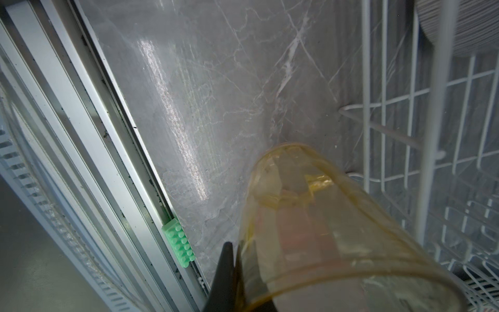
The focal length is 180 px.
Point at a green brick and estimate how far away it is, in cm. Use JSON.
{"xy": [179, 243], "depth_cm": 22.3}
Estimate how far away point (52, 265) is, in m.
0.226
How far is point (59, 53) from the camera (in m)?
0.158
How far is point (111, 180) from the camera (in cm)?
19.8
